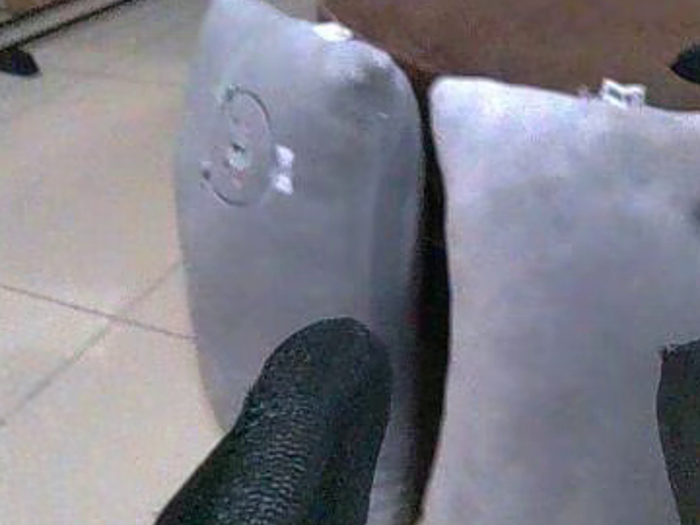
closest to lens, pixel (681, 156) or pixel (489, 434) ... Pixel (681, 156)
nearer of pixel (142, 273) and pixel (555, 502) ... Pixel (555, 502)
distance camera to pixel (518, 104) ... 44 cm
depth at pixel (648, 96) ... 44 cm
lens-to-pixel (240, 343) distance ... 60 cm
